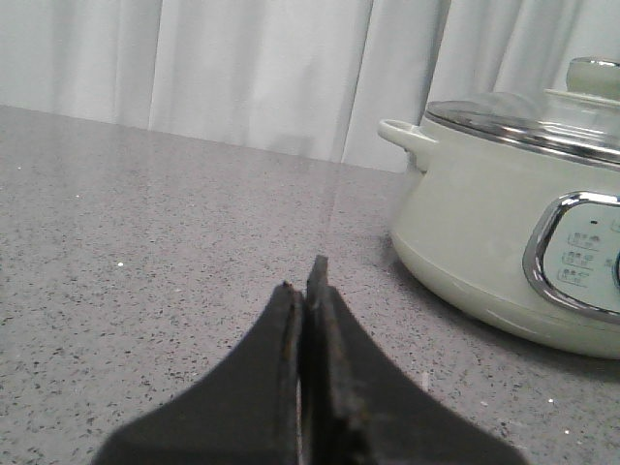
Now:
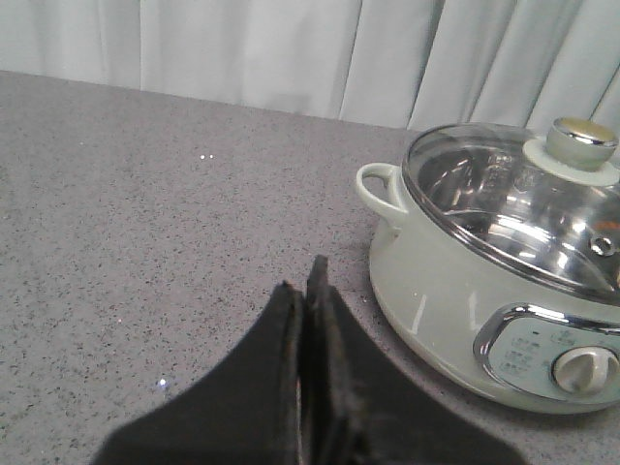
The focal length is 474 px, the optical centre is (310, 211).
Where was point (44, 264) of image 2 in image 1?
[40, 222]
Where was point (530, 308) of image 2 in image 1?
[585, 196]
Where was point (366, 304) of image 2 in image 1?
[389, 276]
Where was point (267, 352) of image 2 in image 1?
on the gripper
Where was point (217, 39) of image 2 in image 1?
[227, 81]
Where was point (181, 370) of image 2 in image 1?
[191, 305]
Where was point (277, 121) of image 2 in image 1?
[282, 158]
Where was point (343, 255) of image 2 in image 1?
[359, 241]
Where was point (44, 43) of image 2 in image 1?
[59, 81]
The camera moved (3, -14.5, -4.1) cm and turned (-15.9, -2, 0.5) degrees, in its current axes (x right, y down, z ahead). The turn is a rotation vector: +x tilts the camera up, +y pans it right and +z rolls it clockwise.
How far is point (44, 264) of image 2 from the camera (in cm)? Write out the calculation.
Same point in image 1: (40, 222)
Lens distortion: small
Without the rotation = (40, 222) rotated by (15.9, 2, -0.5) degrees = (53, 91)
Shift in y = 91 − 264 = -173 px
Pixels from centre = 91 − 211 = -120 px
Depth = (focal length × move down − pixels from centre × move ahead) / shift = (474 × (-14.5) − (-120) × (-4.1)) / (-173) = (-6873 − 492) / (-173) = -7365 / (-173) = 42.6 cm
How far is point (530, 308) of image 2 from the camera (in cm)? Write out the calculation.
Same point in image 1: (585, 196)
Lens distortion: small
Without the rotation = (585, 196) rotated by (15.9, 2, -0.5) degrees = (622, 55)
Shift in y = 55 − 308 = -253 px
Pixels from centre = 55 − 211 = -156 px
Depth = (focal length × move down − pixels from centre × move ahead) / shift = (474 × (-14.5) − (-156) × (-4.1)) / (-253) = (-6873 − 639.6) / (-253) = -7512.6 / (-253) = 29.7 cm
